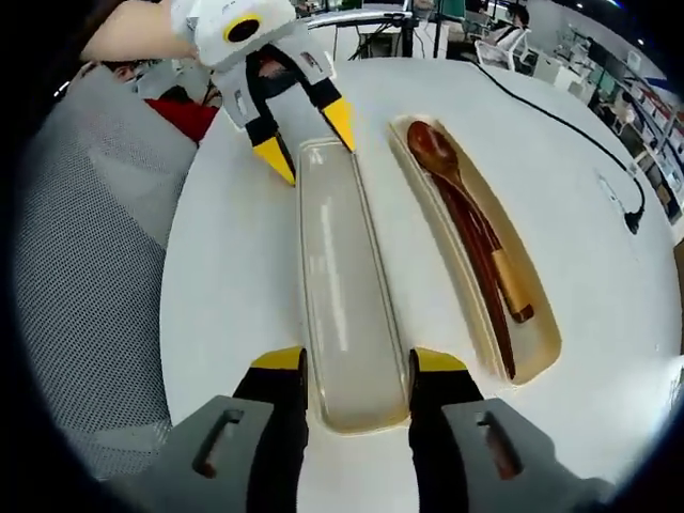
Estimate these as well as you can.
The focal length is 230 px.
Question: Could you estimate how far the spot at (x=175, y=130) is from the camera, in cm?
Answer: 22.7 centimeters

Question: Distance of the spot at (x=376, y=188) relative to the spot at (x=521, y=169), in cm?
Answer: 16.6 centimeters

Question: Is the spot at (x=423, y=316) further back in the scene than the spot at (x=519, y=179)? True or false?
Answer: false

Question: What is the distance between the camera and the spot at (x=269, y=230), in cm?
Answer: 16.9 centimeters

Question: For my depth test, please say which of the spot at (x=531, y=248) and the spot at (x=521, y=169) is the farther object.
Answer: the spot at (x=521, y=169)

